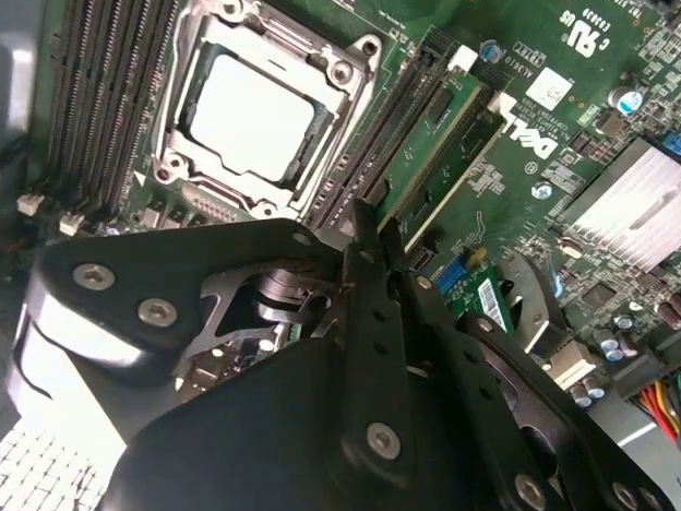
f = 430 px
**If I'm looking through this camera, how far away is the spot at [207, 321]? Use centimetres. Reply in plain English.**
The camera sees the spot at [207, 321] at a depth of 9.5 cm.

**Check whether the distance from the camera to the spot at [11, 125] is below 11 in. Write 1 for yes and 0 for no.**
1

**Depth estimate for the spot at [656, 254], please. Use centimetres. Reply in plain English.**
From the viewpoint of this photo, the spot at [656, 254] is 18.2 cm away.

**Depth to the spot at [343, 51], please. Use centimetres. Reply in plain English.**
In this image, the depth of the spot at [343, 51] is roughly 16.0 cm.

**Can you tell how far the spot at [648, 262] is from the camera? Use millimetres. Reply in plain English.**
The estimated depth of the spot at [648, 262] from the camera is 185 mm.

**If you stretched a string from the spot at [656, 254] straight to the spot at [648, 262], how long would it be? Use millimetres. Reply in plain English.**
The 3D distance between the spot at [656, 254] and the spot at [648, 262] comes to 4 mm.

